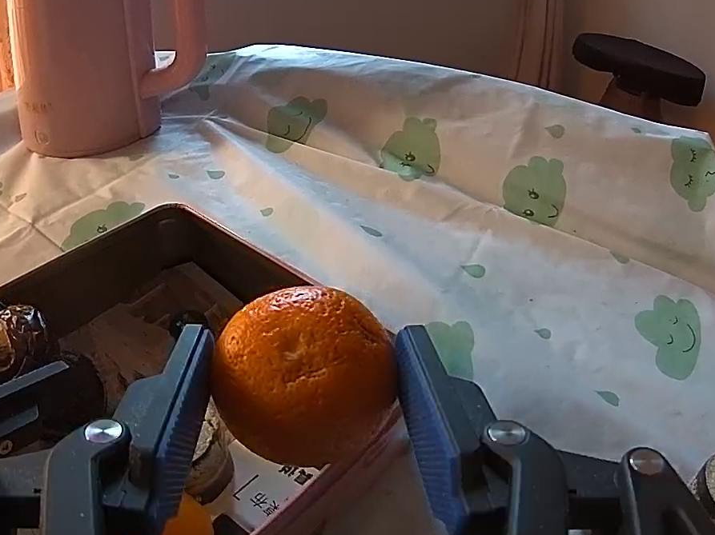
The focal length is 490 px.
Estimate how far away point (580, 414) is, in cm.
17.3
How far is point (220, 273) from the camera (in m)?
0.236
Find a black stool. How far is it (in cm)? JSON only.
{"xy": [648, 75], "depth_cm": 145.5}
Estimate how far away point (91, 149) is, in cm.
38.5
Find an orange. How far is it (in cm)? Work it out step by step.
Position in the image: (301, 367)
Edges: (211, 376), (395, 376)
Span in pixels = 395 - 211 = 184 px
Actual span ≈ 4.2 cm
Depth = focal length · actual span / span in pixels = 490 · 4.2 / 184 = 11.2 cm
